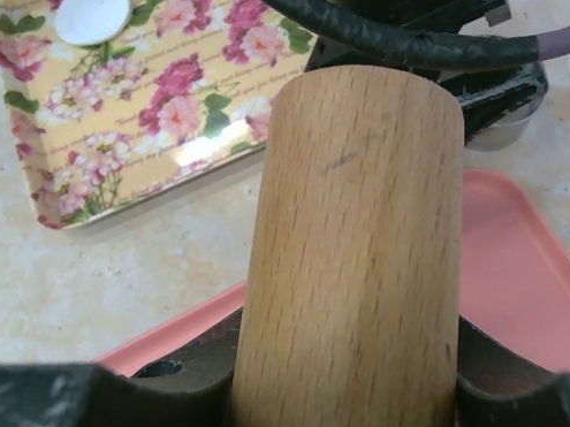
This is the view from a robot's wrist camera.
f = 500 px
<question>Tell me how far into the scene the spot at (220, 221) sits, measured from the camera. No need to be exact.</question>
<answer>33 centimetres</answer>
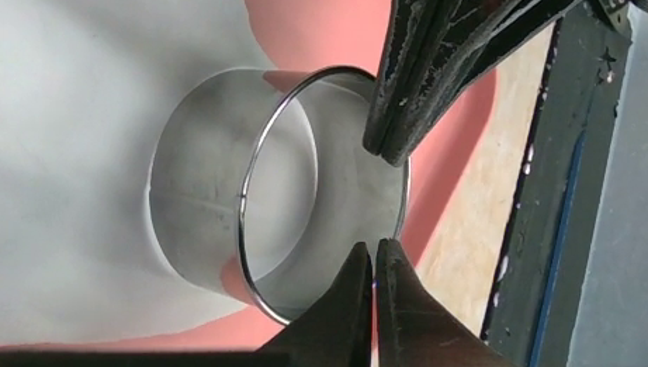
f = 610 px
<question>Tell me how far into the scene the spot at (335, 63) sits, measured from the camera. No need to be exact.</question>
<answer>21 centimetres</answer>
